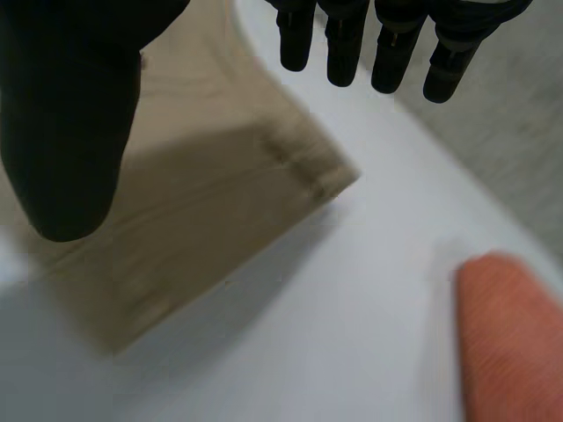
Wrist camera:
In this picture, how far from the camera is the orange cloth at (x=510, y=333)? Roughly is fine.
24 centimeters.
How far would I have to move to get from the orange cloth at (x=510, y=333) to the surface at (x=191, y=79) in a straight line? Roughly is fine.
I'd say 30 centimeters.
From where this photo was taken, how far away is the surface at (x=539, y=193)? Roughly is fine.
The camera is 56 centimeters from the surface at (x=539, y=193).
what is distance between the surface at (x=278, y=250) and the surface at (x=531, y=381)
Roughly is fine.
17 centimeters or so.
Is the surface at (x=531, y=381) at less than 34 centimeters from the camera? (Y/N)
Y
Is the surface at (x=508, y=128) located more distant from the camera compared to the surface at (x=144, y=266)? (Y/N)
Y
What's the z-distance of the surface at (x=14, y=205) from the camera? Roughly is fine.
I'd say 14 centimeters.
Compute the depth of the surface at (x=191, y=79) in camera coordinates. Roughly is fine.
27 centimeters.
